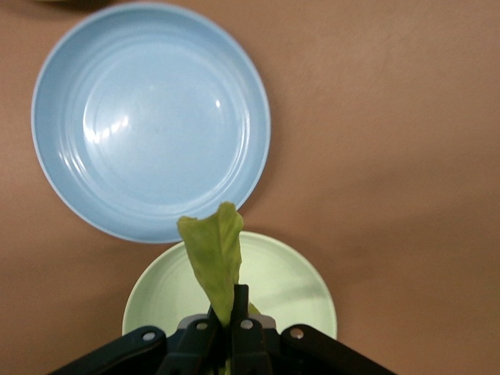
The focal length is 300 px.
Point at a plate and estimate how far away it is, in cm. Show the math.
Pixel: (151, 119)
Edge pixels: (47, 176), (251, 63)
Size in pixels = √((251 - 47)² + (176 - 63)²) = 233 px
True size ≈ 19.6 cm
Distance = focal length × true size / size in pixels = 300 × 19.6 / 233 = 25.2 cm
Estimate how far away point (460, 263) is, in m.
0.300
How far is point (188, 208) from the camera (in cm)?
27.4
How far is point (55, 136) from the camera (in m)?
0.256
